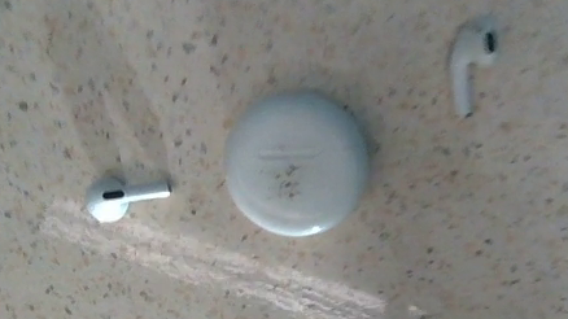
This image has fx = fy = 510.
(1) What's the depth of the round white plastic case in this frame?
Solution: 183 mm
(2) How wide must the gripper open to fit around the round white plastic case?
Solution: 52 mm
